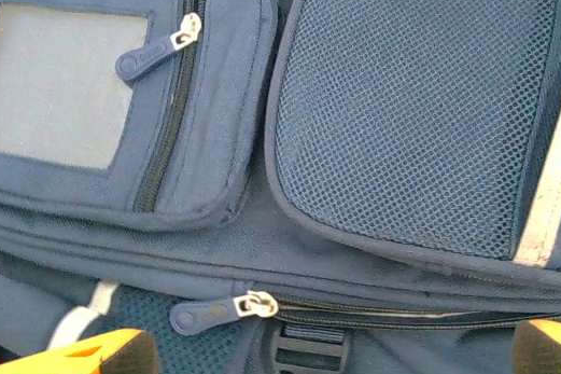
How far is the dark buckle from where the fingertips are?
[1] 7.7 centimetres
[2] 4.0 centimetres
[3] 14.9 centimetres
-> [1]
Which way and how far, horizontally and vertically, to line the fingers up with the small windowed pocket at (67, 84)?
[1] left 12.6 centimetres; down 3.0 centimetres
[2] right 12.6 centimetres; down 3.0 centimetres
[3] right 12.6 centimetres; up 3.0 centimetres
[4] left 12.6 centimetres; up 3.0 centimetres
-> [4]
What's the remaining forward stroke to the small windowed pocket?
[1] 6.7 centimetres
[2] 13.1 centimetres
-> [2]
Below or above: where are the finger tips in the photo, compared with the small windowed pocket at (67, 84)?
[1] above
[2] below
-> [2]
